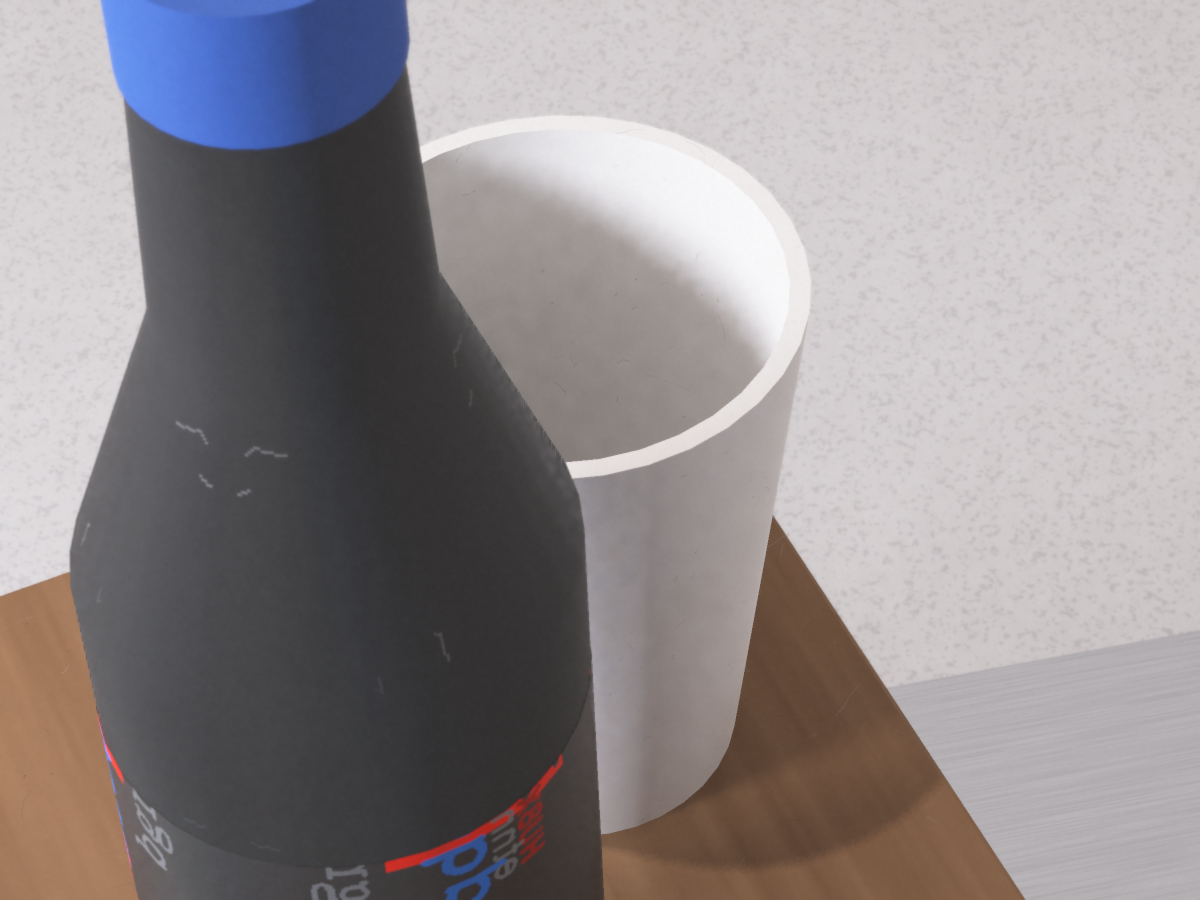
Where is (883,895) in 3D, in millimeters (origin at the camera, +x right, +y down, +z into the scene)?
(43, 68, 547)

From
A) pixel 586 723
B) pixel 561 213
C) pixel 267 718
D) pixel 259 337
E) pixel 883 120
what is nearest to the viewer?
pixel 259 337

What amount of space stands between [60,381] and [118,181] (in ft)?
0.455

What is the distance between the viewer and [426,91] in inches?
72.44

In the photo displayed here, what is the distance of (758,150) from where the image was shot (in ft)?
5.914

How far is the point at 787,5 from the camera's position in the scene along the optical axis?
6.156 feet

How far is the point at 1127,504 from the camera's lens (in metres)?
1.636

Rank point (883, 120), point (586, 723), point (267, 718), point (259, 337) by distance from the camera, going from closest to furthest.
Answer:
point (259, 337) < point (267, 718) < point (586, 723) < point (883, 120)

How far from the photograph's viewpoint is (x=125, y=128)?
5.998 feet

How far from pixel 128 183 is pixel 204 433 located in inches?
56.67

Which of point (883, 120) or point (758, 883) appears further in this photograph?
point (883, 120)

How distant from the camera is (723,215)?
20.53 inches

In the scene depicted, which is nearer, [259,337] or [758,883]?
[259,337]

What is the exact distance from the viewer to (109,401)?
170.0 centimetres

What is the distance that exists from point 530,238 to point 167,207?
0.589 feet

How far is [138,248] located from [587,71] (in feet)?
0.833

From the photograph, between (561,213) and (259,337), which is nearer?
(259,337)

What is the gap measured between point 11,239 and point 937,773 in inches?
50.04

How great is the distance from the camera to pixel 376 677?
15.47 inches

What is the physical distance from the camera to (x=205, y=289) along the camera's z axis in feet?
1.202

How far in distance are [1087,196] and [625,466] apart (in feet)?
4.335

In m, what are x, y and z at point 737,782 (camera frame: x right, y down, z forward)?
(0.022, 0.052, 0.562)

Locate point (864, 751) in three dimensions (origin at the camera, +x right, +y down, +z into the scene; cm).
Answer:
(4.2, 4.8, 56.6)
